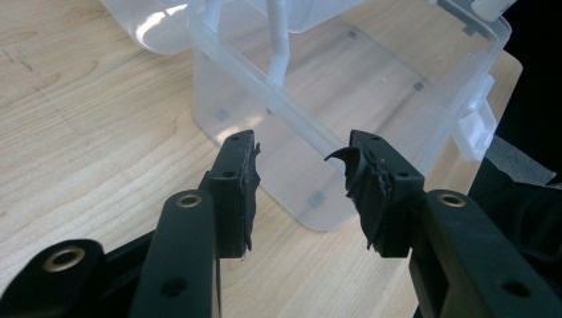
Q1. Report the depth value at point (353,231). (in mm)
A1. 251 mm

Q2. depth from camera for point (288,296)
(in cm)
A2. 20.9 cm

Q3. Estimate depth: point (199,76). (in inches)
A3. 8.7 in

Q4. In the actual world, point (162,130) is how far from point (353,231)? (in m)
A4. 0.188 m

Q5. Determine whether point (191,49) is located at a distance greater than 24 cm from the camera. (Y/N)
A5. Y

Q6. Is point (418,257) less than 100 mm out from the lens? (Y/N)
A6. Y

